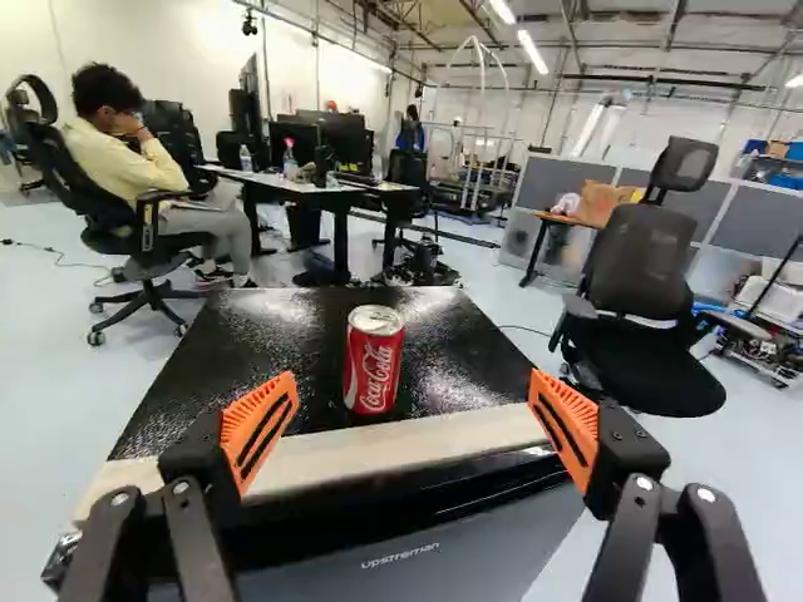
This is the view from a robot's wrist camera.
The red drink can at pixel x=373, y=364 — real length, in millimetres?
116 mm

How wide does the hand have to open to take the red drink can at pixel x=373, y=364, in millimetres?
53 mm

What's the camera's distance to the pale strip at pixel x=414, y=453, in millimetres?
281 mm

